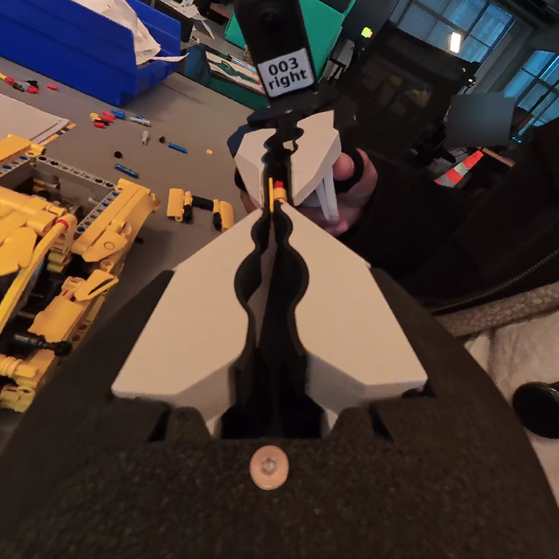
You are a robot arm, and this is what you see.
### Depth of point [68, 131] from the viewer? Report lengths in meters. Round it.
0.34 meters from the camera.

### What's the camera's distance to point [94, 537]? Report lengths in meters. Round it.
Somewhere near 0.05 meters.

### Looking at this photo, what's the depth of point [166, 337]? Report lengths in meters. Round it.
It's 0.08 meters away.

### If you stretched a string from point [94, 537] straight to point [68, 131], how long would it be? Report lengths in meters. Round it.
Roughly 0.41 meters in a straight line.

